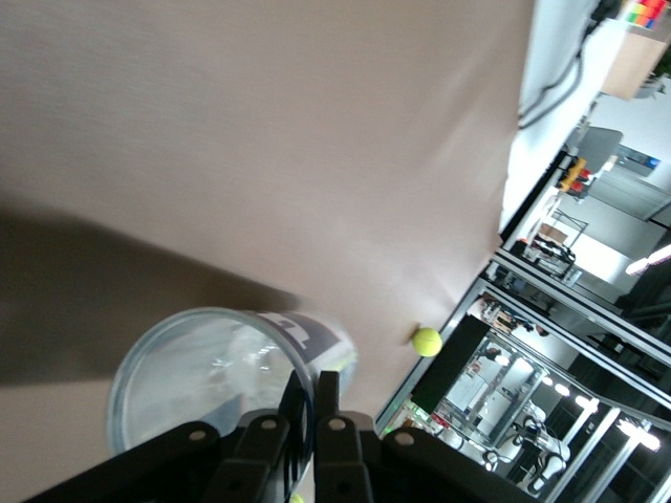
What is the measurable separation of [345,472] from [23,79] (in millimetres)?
132

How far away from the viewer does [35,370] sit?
16.5 cm

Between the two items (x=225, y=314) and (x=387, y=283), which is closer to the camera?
(x=225, y=314)

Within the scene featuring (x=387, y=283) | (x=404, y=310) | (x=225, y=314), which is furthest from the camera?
(x=404, y=310)

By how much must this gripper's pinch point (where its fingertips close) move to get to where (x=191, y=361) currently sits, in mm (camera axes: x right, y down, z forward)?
(-60, -12, 29)

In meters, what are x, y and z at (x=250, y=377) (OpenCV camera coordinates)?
(-0.052, 0.071, 0.236)

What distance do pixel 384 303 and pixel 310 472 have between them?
0.820 feet

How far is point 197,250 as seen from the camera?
20.5cm

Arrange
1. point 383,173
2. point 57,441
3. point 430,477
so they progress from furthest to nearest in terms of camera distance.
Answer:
point 383,173 → point 57,441 → point 430,477

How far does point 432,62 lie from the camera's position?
0.298 meters

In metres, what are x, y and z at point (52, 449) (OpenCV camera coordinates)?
(-0.140, 0.095, 0.198)

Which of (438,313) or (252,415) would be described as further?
(438,313)

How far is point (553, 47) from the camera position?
562mm

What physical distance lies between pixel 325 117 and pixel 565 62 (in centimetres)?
64.4

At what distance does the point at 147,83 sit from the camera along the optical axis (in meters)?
0.138

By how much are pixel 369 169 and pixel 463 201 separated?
37.0cm

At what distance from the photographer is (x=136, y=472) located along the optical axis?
9.6 cm

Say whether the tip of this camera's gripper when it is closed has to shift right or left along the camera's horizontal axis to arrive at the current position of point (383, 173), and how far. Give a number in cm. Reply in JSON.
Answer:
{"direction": "right", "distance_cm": 4.7}

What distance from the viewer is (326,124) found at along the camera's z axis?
0.234 m

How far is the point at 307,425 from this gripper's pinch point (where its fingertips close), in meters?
0.024

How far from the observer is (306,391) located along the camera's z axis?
0.470ft

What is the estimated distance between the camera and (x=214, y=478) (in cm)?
8.9

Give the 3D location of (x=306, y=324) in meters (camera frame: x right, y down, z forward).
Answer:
(-0.016, 0.033, 0.199)

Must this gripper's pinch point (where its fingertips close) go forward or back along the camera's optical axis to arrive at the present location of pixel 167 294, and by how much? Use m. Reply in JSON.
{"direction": "forward", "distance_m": 0.041}

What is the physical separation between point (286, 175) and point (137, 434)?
0.477 feet

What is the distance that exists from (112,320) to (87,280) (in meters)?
0.030

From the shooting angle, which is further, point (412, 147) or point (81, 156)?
point (412, 147)
